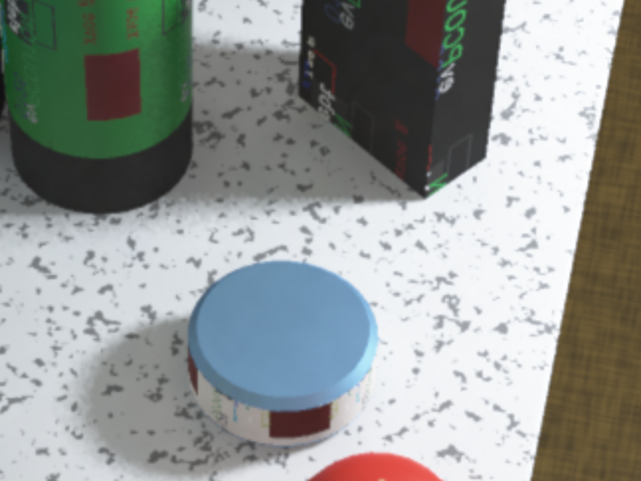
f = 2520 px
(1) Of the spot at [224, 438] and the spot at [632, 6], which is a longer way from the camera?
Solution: It's the spot at [632, 6].
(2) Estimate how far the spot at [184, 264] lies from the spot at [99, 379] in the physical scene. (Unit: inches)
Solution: I'd say 3.1in.
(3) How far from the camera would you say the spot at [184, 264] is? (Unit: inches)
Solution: 46.8in.
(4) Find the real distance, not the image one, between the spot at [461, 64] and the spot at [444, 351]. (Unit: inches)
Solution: Around 5.2in.
